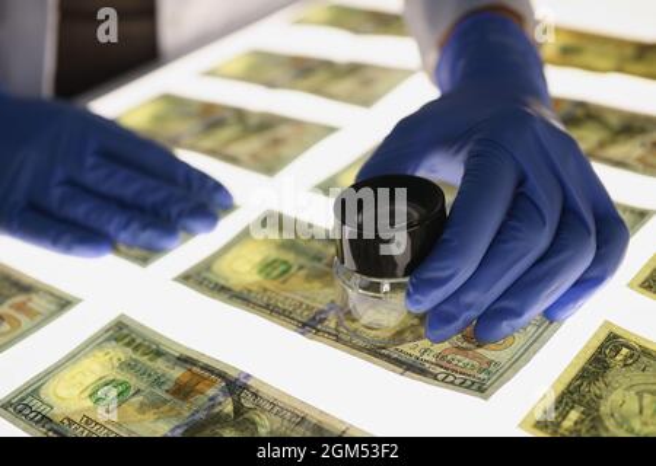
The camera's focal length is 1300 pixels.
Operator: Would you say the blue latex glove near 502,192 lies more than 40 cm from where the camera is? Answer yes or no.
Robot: Yes
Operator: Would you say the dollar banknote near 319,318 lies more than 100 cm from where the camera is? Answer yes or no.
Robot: No
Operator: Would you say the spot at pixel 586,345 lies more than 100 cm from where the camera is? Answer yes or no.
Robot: No
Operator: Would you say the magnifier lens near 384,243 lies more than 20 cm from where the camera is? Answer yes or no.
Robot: Yes
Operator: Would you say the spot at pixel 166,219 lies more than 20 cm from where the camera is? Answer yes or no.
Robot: Yes
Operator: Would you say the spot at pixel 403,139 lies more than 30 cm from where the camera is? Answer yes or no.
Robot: Yes
